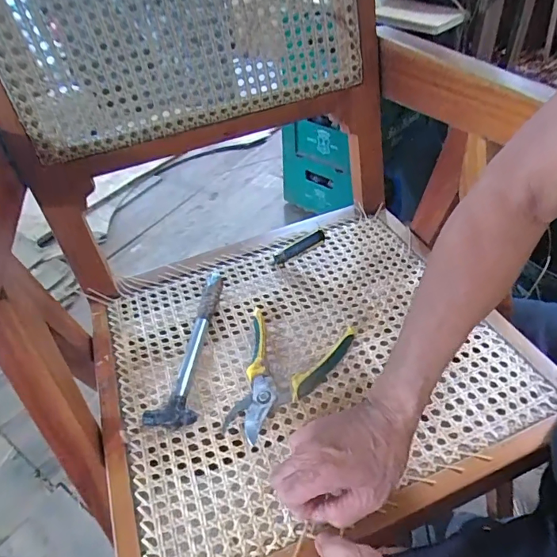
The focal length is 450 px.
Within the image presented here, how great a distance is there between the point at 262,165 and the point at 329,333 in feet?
4.234

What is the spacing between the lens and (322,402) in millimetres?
508

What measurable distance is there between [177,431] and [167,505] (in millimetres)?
79

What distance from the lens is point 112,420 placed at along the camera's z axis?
524mm

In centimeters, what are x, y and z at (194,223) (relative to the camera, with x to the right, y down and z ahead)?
(-30.0, -19.5, 161.7)

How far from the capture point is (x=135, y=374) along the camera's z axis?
567 millimetres

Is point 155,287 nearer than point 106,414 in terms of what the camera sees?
No

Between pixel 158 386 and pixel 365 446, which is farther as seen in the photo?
pixel 158 386

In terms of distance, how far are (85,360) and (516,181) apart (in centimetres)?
55.5

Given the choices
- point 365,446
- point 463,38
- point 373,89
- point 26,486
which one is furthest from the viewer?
point 463,38

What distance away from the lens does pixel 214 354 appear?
0.573 metres

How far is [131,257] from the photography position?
4.950 feet

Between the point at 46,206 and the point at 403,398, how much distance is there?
0.506 metres

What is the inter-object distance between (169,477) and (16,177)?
40.0 centimetres

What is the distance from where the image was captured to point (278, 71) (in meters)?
0.598

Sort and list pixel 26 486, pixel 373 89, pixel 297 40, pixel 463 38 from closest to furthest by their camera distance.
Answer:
pixel 297 40 < pixel 373 89 < pixel 26 486 < pixel 463 38

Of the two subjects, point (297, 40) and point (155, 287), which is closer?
point (297, 40)

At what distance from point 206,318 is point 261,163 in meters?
1.253

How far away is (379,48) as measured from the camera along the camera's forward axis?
62.8 centimetres

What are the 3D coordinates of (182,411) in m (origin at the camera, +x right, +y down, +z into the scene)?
(-0.107, 0.150, 0.502)

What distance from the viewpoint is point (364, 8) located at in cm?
59.1

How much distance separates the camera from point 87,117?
1.835ft

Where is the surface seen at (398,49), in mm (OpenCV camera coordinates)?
(168, -318, 624)
